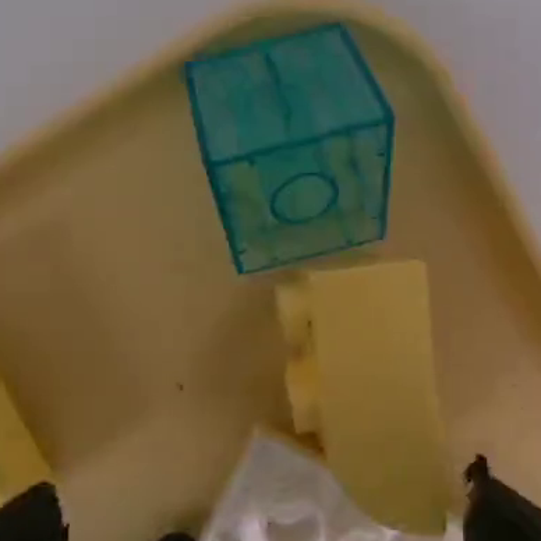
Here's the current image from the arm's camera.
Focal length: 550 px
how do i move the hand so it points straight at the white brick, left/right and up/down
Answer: Move 0.2 inches to the right and 0.7 inches down.
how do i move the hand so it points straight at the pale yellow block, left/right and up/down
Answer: Move 0.8 inches to the right and 0.9 inches up.
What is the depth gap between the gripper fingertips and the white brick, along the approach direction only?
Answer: Around 0.5 inches forward.
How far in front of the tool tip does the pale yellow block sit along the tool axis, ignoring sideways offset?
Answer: 0.3 inches forward.
